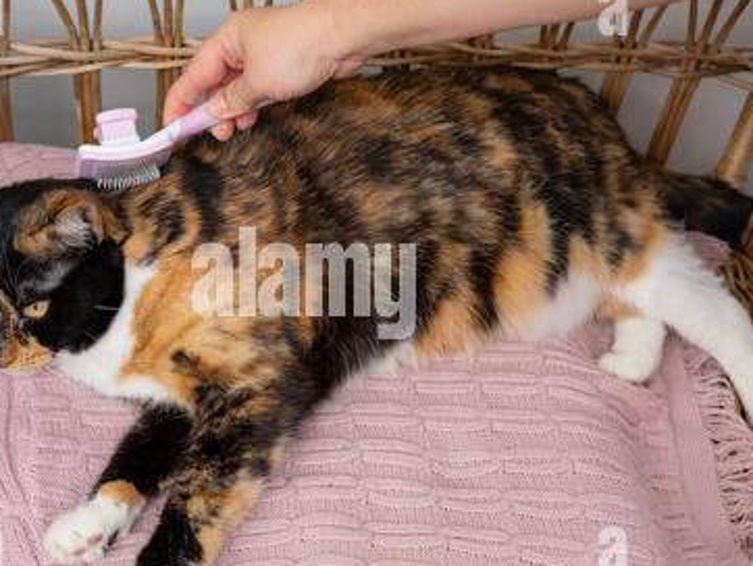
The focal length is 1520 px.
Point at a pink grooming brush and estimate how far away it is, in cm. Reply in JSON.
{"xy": [134, 150], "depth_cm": 98.0}
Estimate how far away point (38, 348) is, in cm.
95.9
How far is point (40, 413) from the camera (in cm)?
100.6
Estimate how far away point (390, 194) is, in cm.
102.6
